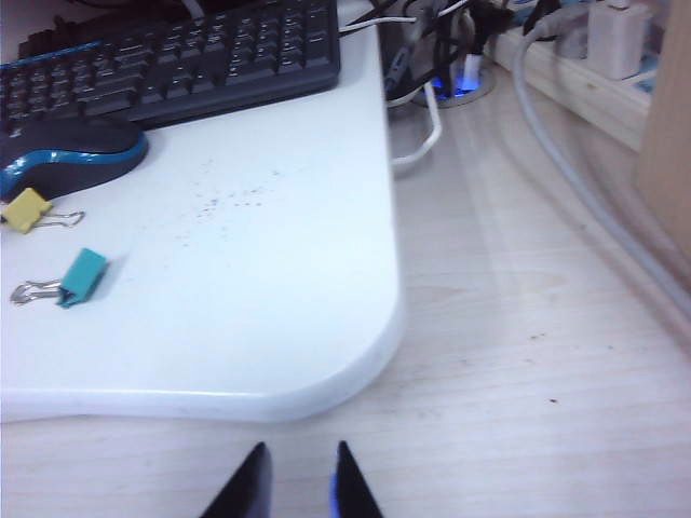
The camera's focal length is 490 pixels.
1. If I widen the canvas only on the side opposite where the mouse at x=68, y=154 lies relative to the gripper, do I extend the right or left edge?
right
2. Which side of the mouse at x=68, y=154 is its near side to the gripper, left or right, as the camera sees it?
right
